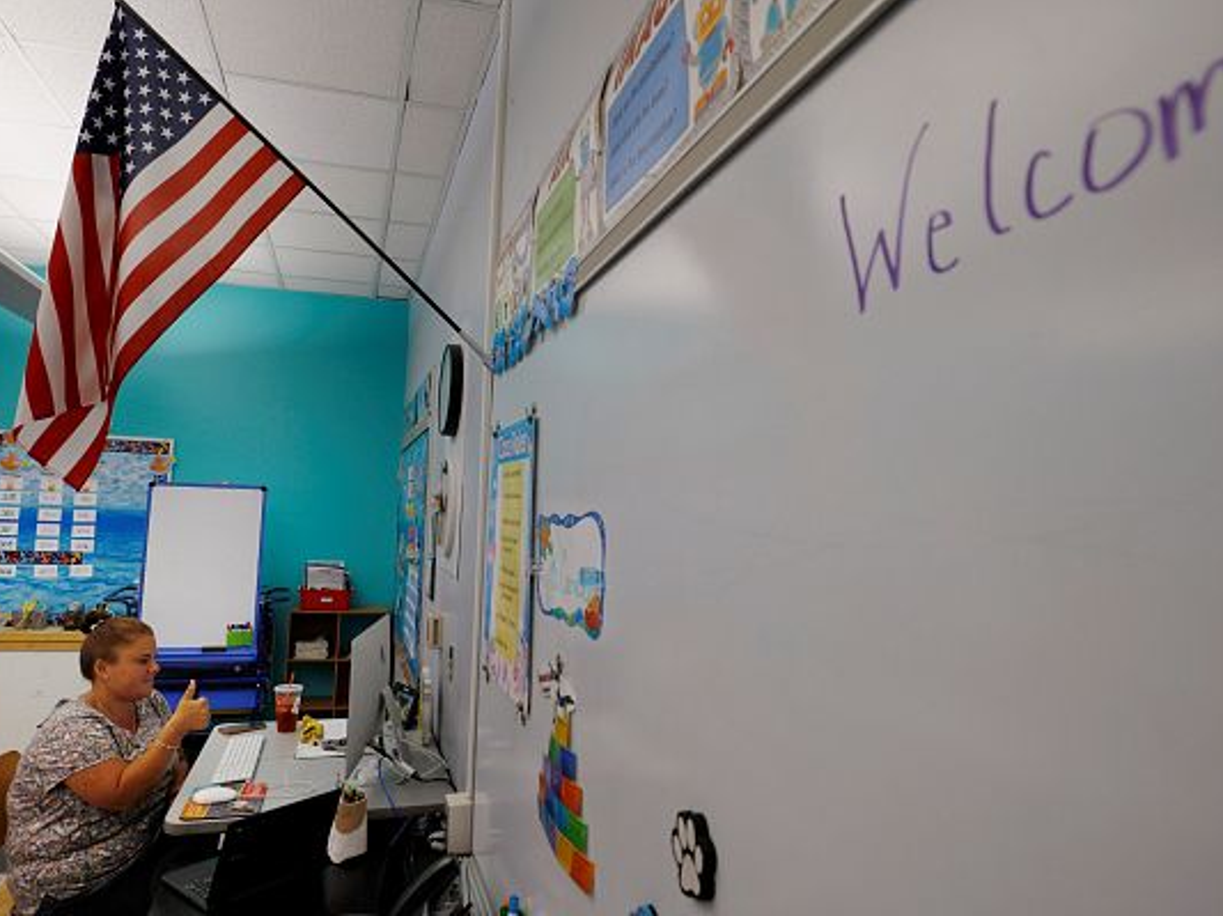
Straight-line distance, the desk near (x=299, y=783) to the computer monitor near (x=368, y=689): 42 centimetres.
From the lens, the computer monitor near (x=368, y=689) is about 253 centimetres away.
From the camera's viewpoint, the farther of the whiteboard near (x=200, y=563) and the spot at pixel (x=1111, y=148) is the whiteboard near (x=200, y=563).
